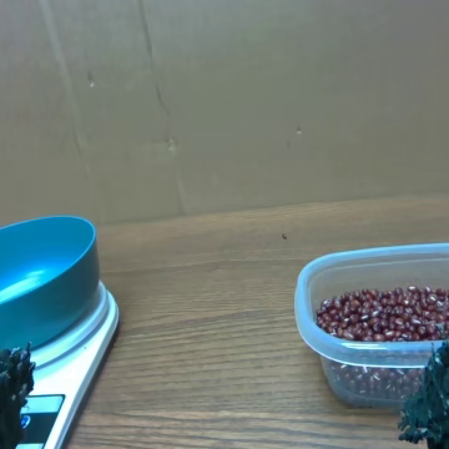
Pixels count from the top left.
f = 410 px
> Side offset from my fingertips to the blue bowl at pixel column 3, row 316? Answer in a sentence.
Taken left-right from the claw, the blue bowl at pixel column 3, row 316 is located 17.2 cm left.
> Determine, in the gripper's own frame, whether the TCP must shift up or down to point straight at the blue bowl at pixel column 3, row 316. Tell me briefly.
Shift down.
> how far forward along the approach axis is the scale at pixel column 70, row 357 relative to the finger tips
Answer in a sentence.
Only counting the approach direction, the scale at pixel column 70, row 357 is forward of the fingertip plane by 19.8 cm.
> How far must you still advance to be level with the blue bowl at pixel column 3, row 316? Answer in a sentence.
Along where the gripper points, the separation between its tips and the blue bowl at pixel column 3, row 316 is 17.4 cm.
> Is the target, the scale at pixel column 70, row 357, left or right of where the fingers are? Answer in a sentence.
With the gripper as reference, the scale at pixel column 70, row 357 sits to the left.
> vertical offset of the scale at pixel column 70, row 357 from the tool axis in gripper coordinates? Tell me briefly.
You'd move 18.2 cm down.
